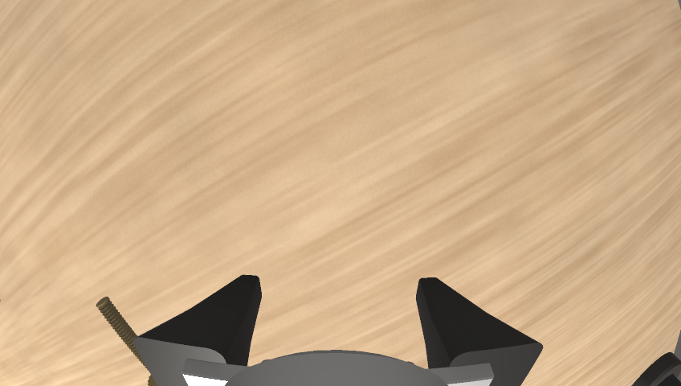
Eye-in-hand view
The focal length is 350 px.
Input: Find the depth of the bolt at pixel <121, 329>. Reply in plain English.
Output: The camera is separated from the bolt at pixel <121, 329> by 12.9 cm.
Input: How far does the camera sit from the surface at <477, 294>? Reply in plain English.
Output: The depth of the surface at <477, 294> is 15.4 cm.
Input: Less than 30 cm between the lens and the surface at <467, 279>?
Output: yes
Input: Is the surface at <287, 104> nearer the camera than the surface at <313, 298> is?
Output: yes
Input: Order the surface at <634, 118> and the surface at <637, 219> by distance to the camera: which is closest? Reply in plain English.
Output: Of the surface at <634, 118> and the surface at <637, 219>, the one in front from the camera's view is the surface at <634, 118>.
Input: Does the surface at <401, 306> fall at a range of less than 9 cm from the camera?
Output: no
